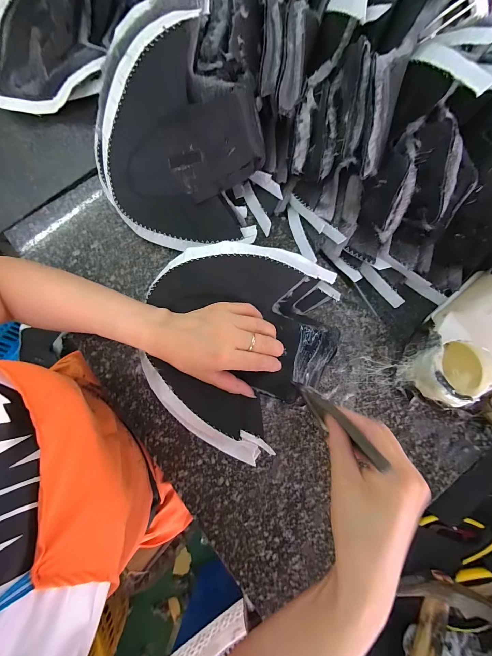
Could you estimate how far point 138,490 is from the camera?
1.021ft

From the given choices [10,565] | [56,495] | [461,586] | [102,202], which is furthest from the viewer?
[102,202]

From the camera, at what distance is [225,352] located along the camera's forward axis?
0.269 m

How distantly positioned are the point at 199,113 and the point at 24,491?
0.374 metres

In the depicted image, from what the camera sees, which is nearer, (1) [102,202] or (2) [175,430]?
(2) [175,430]

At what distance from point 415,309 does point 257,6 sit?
0.416 meters

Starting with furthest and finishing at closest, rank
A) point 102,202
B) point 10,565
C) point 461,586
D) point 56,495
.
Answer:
1. point 102,202
2. point 461,586
3. point 56,495
4. point 10,565

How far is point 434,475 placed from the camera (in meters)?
0.334

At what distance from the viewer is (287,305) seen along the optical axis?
348 mm

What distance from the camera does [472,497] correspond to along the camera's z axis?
1.095ft

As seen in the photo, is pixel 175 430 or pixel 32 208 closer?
pixel 175 430

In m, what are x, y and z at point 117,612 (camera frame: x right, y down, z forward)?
(-0.396, 0.878, 0.840)

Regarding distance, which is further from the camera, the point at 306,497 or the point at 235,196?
the point at 235,196

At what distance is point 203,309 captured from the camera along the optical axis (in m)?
0.307

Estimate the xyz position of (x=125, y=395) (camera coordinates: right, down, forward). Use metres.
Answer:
(-0.160, 0.089, 0.359)

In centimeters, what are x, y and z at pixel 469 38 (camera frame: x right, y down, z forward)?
(19.6, -25.3, 23.8)

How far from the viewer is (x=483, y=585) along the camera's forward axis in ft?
1.013

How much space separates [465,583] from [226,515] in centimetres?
28.2

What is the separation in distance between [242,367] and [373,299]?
236 millimetres

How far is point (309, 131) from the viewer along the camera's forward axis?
0.321 metres

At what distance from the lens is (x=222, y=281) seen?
324 mm

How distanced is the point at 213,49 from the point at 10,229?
373mm

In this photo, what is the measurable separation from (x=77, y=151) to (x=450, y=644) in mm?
811
